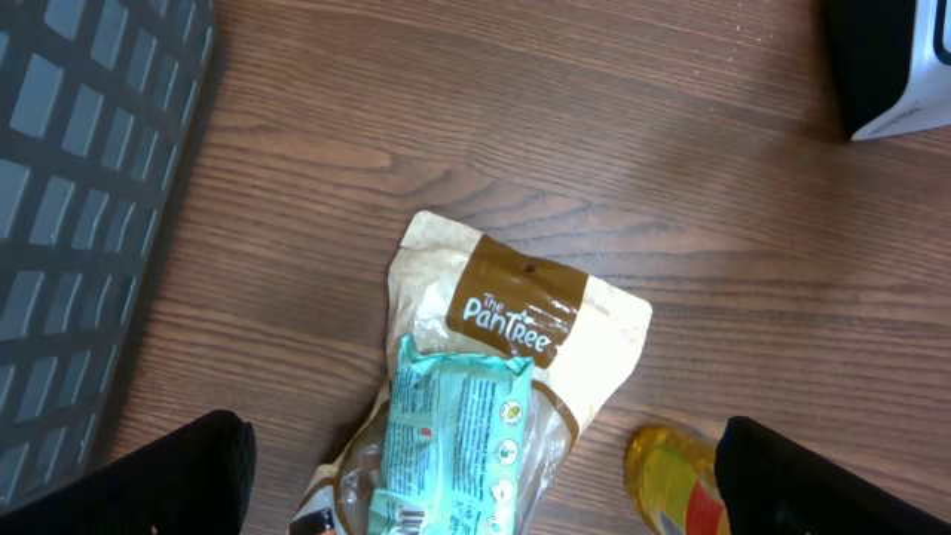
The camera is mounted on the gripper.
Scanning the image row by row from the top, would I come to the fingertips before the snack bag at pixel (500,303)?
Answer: No
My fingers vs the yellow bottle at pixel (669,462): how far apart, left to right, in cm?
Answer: 10.6 centimeters to the right
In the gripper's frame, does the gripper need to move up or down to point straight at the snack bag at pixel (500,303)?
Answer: Down
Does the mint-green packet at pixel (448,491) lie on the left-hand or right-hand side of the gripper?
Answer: Left
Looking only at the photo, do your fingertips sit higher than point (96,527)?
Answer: Yes
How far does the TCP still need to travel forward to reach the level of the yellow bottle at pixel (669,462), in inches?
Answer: 4.7 inches
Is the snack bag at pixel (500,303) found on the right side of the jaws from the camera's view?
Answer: Yes
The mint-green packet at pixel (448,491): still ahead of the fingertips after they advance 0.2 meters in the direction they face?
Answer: No
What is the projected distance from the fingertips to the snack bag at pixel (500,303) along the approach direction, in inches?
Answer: 6.4 inches
